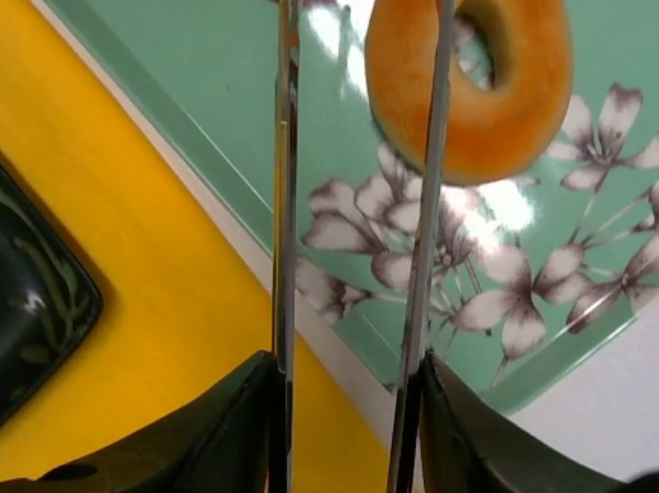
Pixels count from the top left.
Distance of point (342, 414) from the lens? Report lengths in inches. -> 11.0 inches
Say the depth of point (261, 423). Report lengths in inches. -> 4.9 inches
From point (342, 414), how far is point (261, 423)? Report lengths in inches. -> 6.4 inches
camera to point (615, 122) distance pls
Report lengths in inches. -> 10.2 inches
Who's closer to the camera, point (554, 395) or point (567, 32)? -> Point (567, 32)
